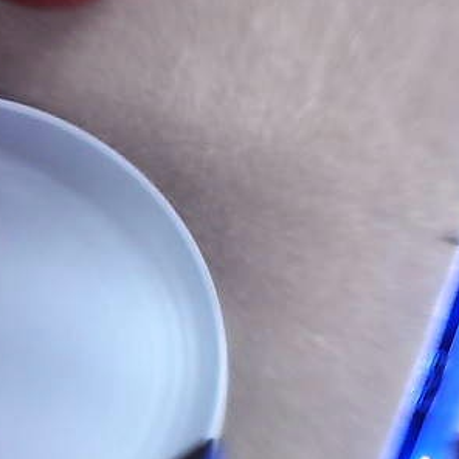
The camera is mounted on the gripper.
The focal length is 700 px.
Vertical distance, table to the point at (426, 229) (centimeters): 0.0
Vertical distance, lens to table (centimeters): 28.5
